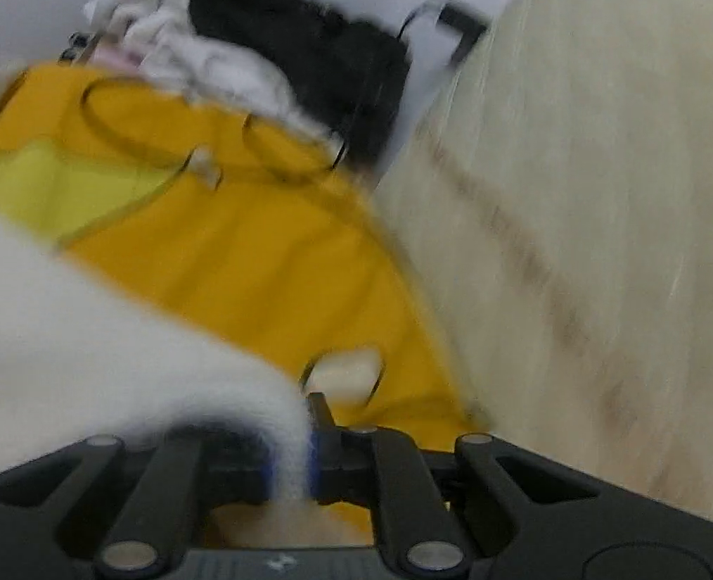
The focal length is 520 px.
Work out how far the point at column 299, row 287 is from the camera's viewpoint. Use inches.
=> The depth is 11.6 inches.
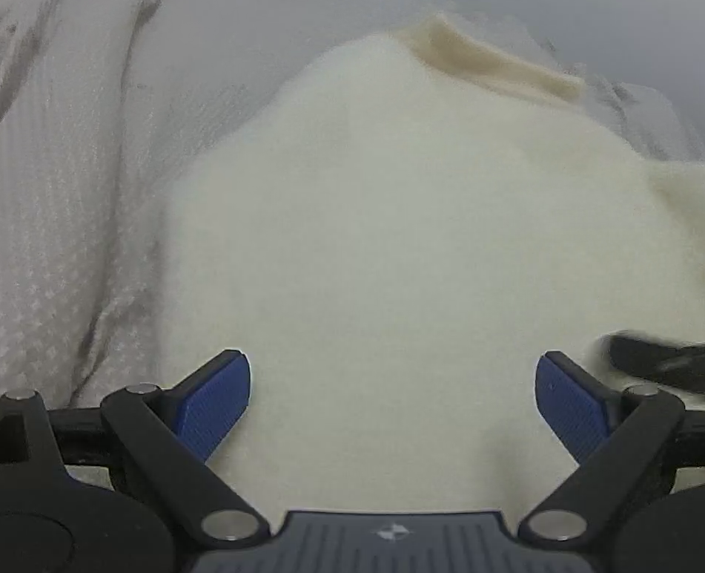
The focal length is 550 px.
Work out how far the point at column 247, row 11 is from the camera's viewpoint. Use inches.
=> The depth is 16.4 inches.
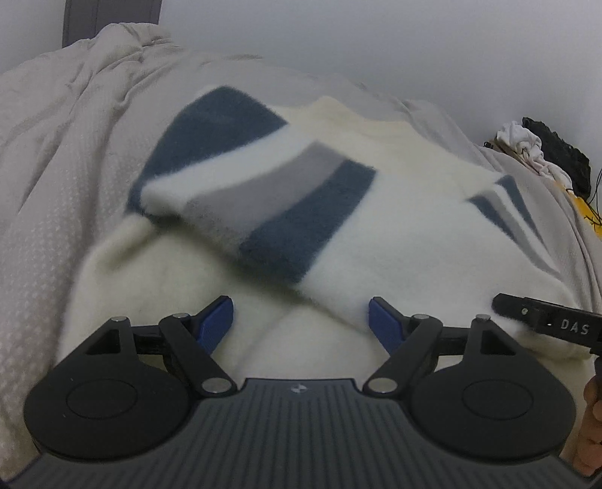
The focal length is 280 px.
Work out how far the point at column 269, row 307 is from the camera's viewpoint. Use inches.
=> The depth is 6.0 inches.
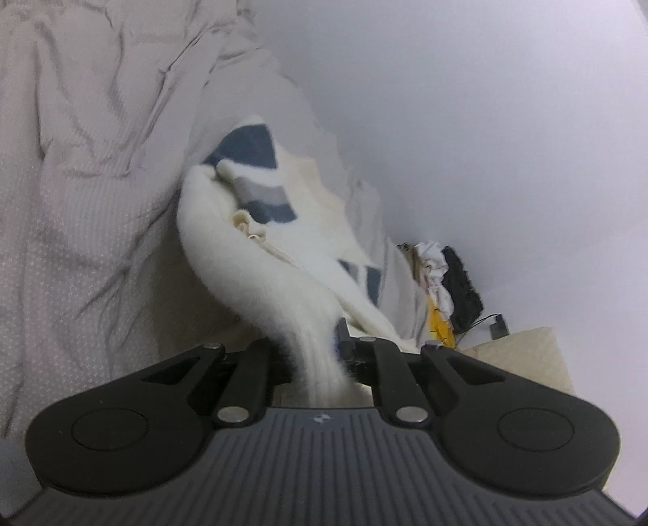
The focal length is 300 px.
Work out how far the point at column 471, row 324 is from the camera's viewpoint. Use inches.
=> The depth is 56.2 inches.
